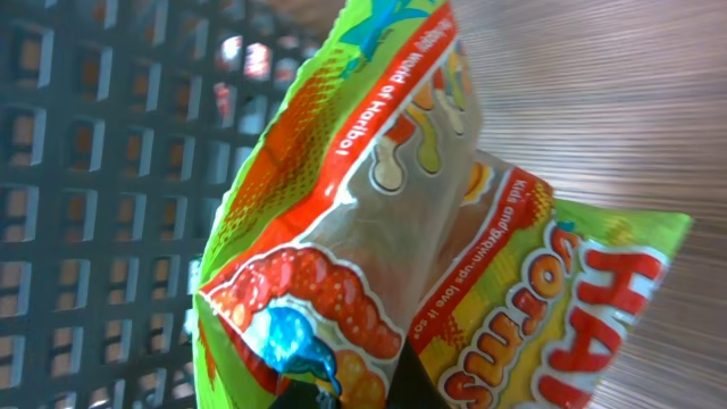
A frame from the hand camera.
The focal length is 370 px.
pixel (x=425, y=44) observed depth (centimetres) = 9.3
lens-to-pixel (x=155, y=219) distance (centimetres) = 21.0
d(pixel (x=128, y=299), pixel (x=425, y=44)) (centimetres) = 20.8
